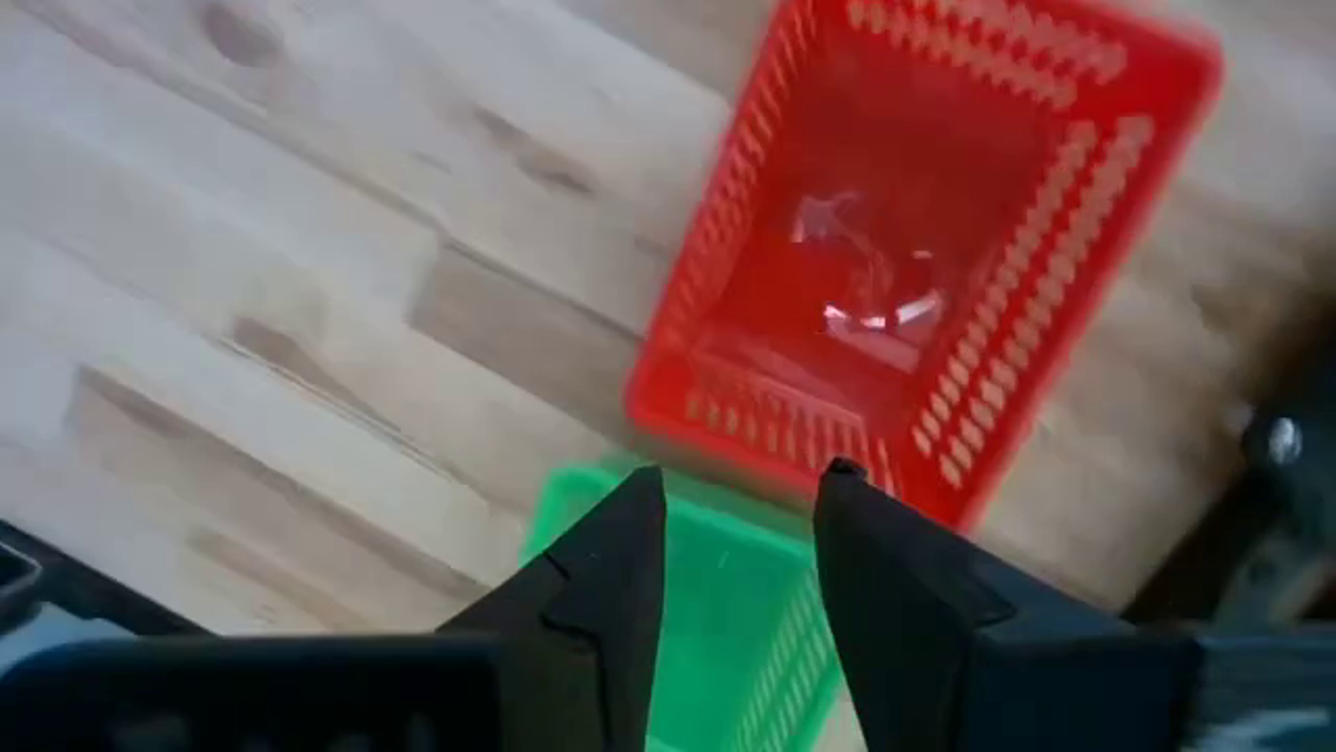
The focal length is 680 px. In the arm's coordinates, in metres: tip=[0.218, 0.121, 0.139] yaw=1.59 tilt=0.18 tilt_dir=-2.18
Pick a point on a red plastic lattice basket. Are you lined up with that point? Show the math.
Red plastic lattice basket: pixel (917, 249)
Going straight down, the gripper lands at: (771, 329)
Error right in the image ≈ 0.050 m
Error up in the image ≈ 0.029 m
Image right, in the arm's axes = (cos(yaw), sin(yaw)) = (cos(1.59), sin(1.59)) = (-0.019, 1.000)
Image up, in the arm's axes = (-sin(yaw), cos(yaw)) = (-1.000, -0.019)
Move = error right · image right + error up · image up = 0.050 · (-0.019, 1.000) + 0.029 · (-1.000, -0.019) = (-0.030, 0.049) m
Goal = tip + move = (0.218, 0.121) + (-0.030, 0.049) = (0.188, 0.170) m
Distance to move = √((-0.030)² + 0.049²) = 0.057 m
Lined up (within 0.02 m)? 0.057 ≥ 0.02, so no
